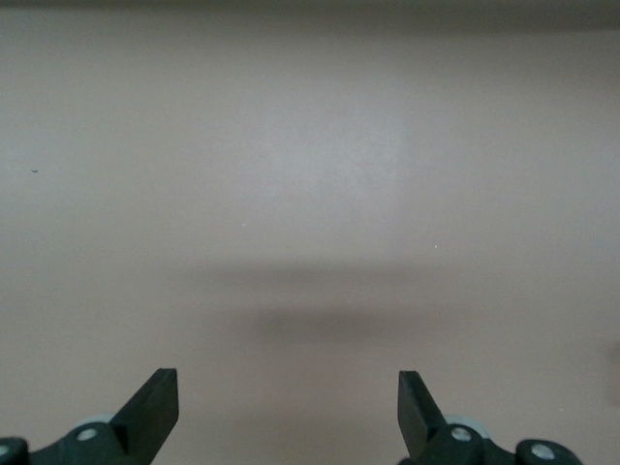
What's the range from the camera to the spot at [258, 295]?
54.9 centimetres
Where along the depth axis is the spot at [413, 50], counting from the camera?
51.3 centimetres
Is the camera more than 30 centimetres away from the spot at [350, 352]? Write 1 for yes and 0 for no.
1
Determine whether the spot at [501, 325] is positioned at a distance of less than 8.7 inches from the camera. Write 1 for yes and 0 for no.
0
